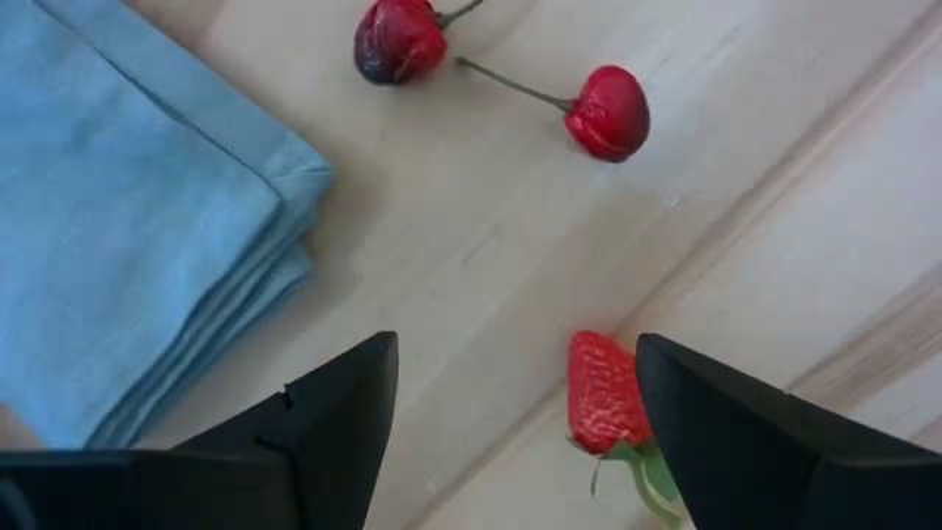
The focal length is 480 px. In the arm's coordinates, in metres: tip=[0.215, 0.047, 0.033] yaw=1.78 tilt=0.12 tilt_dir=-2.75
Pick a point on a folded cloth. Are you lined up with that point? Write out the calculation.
Folded cloth: pixel (125, 221)
Spot straight below the gripper: (511, 303)
Offset right in the image: about -0.109 m
Offset up in the image: about 0.028 m
Image right, in the arm's axes = (cos(yaw), sin(yaw)) = (cos(1.78), sin(1.78)) = (-0.208, 0.978)
Image up, in the arm's axes = (-sin(yaw), cos(yaw)) = (-0.978, -0.208)
Move = offset right * image right + offset up * image up = -0.109 * (-0.208, 0.978) + 0.028 * (-0.978, -0.208) = (-0.005, -0.112) m
New position = tip + move = (0.215, 0.047) + (-0.005, -0.112) = (0.210, -0.065) m
Length of the move = sqrt((-0.005)^2 + (-0.112)^2) = 0.112 m
Lined up (within 0.02 m)? 0.112 >= 0.02, so no
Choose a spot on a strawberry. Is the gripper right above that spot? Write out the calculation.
Strawberry: pixel (601, 390)
Spot straight below the gripper: (511, 303)
Offset right in the image: about 0.023 m
Offset up in the image: about -0.017 m
Image right, in the arm's axes = (cos(yaw), sin(yaw)) = (cos(1.78), sin(1.78)) = (-0.208, 0.978)
Image up, in the arm's axes = (-sin(yaw), cos(yaw)) = (-0.978, -0.208)
Move = offset right * image right + offset up * image up = 0.023 * (-0.208, 0.978) + (-0.017) * (-0.978, -0.208) = (0.012, 0.026) m
New position = tip + move = (0.215, 0.047) + (0.012, 0.026) = (0.227, 0.073) m
Length of the move = sqrt(0.012^2 + 0.026^2) = 0.029 m
Lined up (within 0.02 m)? 0.029 >= 0.02, so no
